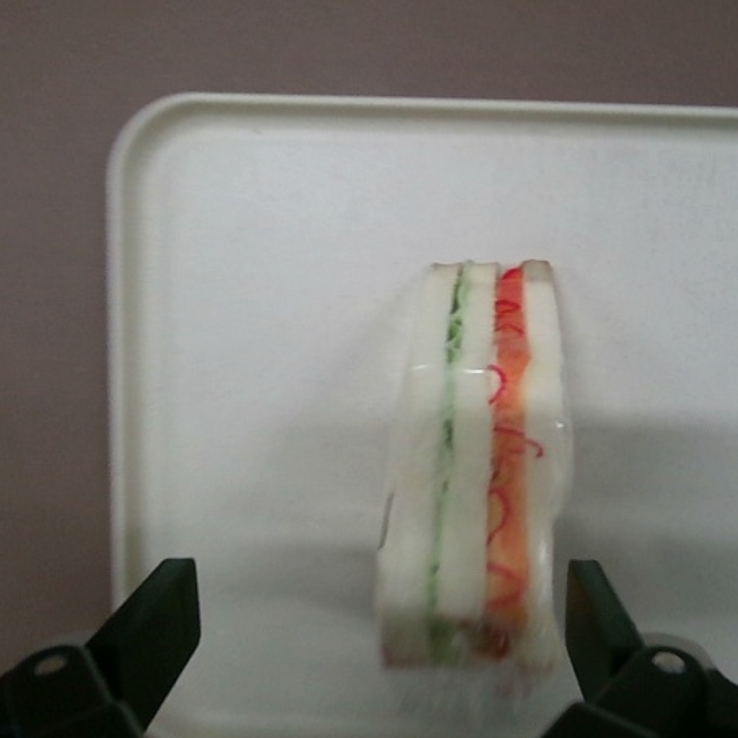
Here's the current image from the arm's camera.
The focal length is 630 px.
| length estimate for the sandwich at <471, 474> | 13.5cm |
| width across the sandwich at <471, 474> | 5.5cm |
